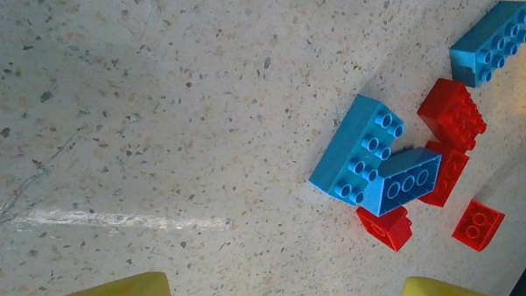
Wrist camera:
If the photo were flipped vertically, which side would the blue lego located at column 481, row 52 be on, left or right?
Right
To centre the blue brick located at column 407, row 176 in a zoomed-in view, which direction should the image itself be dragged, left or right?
Left
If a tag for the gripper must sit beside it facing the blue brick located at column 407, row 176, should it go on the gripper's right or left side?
Right
